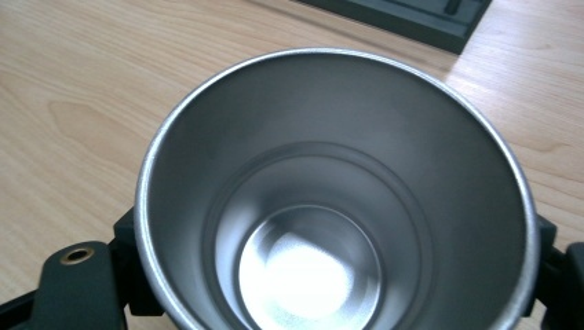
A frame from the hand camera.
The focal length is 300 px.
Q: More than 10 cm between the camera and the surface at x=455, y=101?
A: no
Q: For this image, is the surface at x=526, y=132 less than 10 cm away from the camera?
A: no
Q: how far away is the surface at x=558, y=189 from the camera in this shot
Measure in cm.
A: 15 cm
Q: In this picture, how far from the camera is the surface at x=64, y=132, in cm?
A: 18 cm
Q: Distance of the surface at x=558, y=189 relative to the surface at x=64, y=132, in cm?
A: 28 cm
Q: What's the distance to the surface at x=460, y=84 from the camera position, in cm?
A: 20 cm
